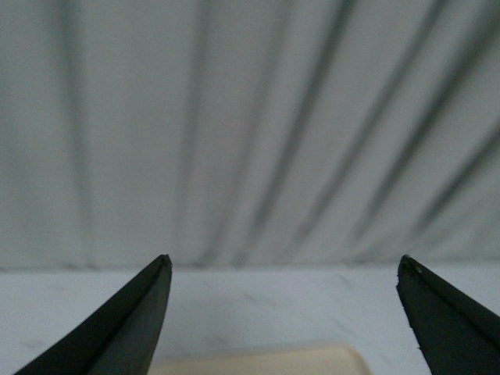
Q: How far should the end effector advance along its axis to be level with the plate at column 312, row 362? I need it in cm.
A: 16.1 cm.
Q: How far should the hand move laterally to line up with the plate? I need it in cm.
A: Right: 7.4 cm.
